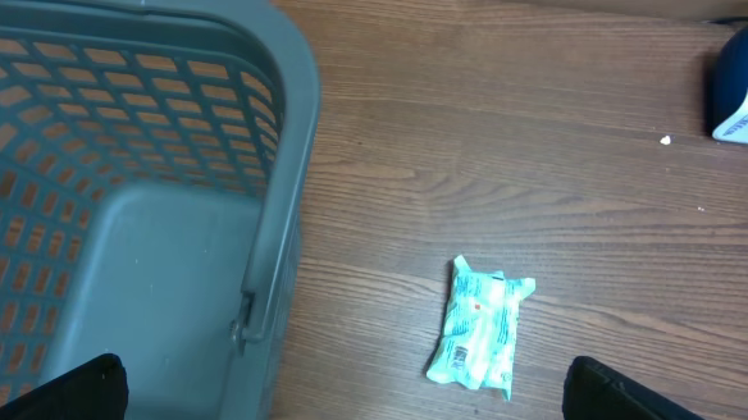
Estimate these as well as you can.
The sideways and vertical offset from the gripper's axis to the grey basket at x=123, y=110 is 16.7 centimeters to the left and 1.6 centimeters up.
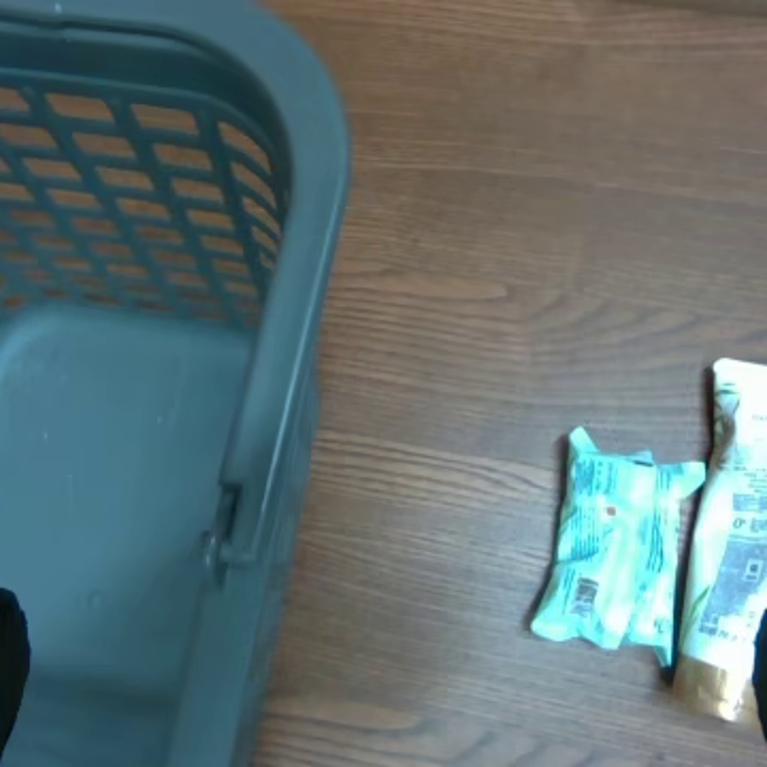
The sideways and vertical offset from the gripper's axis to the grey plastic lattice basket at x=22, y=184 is 16.8 centimeters to the left and 1.5 centimeters up.
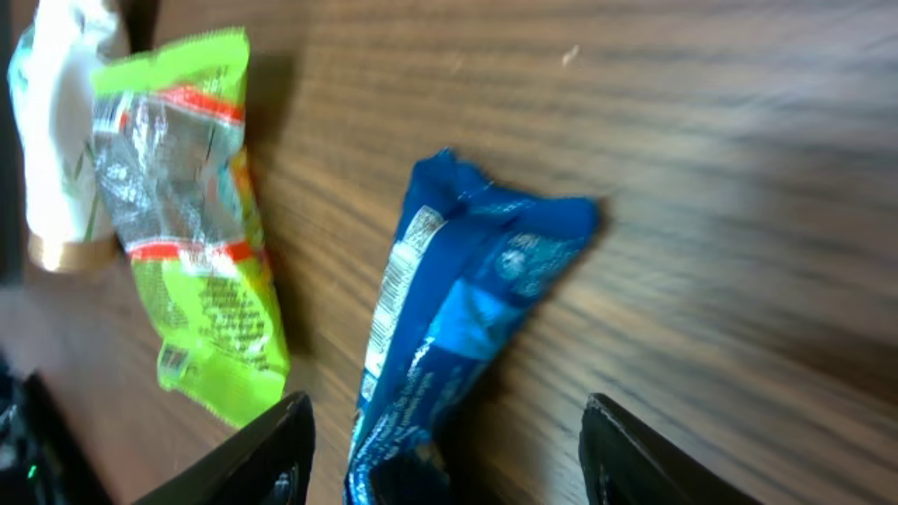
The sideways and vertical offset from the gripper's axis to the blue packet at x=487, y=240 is 1.1 centimeters to the right and 2.3 centimeters up.
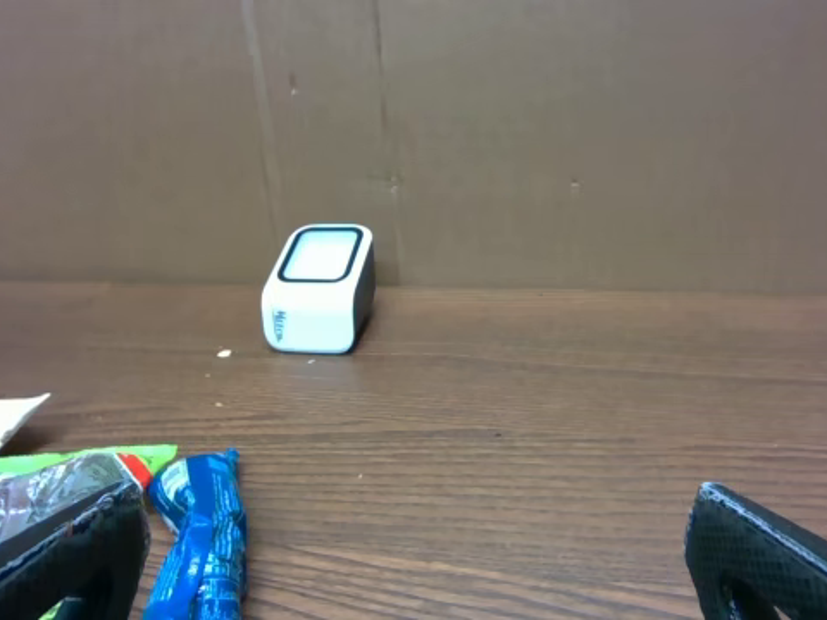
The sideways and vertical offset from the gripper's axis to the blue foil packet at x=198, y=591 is 9.8 centimeters to the left and 15.1 centimeters down.
